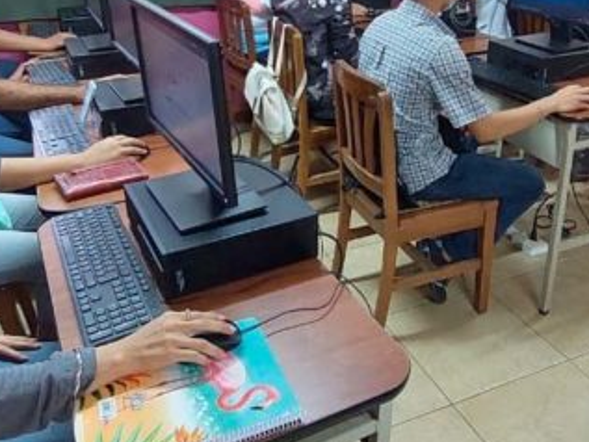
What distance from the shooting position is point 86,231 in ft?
4.29

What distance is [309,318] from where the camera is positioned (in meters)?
1.07

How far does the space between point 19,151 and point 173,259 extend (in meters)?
1.38

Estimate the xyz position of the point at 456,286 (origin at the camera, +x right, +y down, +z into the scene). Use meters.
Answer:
(0.62, 0.25, 2.46)

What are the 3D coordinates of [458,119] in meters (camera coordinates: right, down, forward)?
(0.48, -0.30, 1.85)

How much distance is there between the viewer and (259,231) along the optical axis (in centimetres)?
114

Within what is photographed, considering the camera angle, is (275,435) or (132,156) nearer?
(275,435)

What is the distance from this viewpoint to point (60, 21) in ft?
10.6

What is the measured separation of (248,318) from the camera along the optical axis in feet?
3.51

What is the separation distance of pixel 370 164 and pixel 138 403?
125 cm

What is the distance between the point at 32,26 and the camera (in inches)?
133

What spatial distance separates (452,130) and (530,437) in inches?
37.5

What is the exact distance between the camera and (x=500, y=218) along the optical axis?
215 cm

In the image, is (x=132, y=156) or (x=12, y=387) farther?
(x=132, y=156)

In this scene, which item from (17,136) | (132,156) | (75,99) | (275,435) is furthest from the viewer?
(17,136)

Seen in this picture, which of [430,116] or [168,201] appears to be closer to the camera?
[168,201]

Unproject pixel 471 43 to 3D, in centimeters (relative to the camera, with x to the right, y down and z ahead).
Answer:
(81, -82, 288)

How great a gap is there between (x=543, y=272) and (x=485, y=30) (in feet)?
5.78

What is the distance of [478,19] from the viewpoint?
367cm

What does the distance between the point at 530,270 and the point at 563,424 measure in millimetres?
824

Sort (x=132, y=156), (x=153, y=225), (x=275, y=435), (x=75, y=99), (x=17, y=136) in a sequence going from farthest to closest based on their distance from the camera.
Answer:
(x=17, y=136)
(x=75, y=99)
(x=132, y=156)
(x=153, y=225)
(x=275, y=435)

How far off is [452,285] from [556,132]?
72 cm

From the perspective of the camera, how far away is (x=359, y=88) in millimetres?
1806
